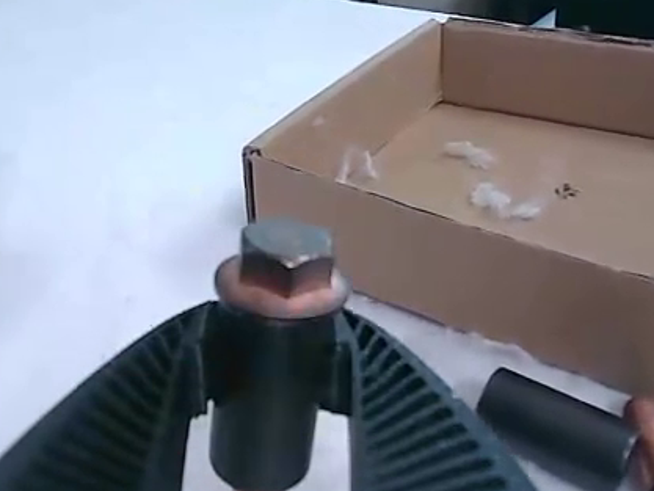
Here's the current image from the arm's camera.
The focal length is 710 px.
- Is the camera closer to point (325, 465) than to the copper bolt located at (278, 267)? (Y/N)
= N.
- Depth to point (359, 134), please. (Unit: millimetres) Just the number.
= 294
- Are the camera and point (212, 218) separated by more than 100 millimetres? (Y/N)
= Y.
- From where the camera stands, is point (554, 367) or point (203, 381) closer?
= point (203, 381)
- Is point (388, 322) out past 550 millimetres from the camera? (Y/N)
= N.
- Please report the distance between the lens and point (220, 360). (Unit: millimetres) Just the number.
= 122
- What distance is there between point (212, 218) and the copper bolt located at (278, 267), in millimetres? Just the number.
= 174
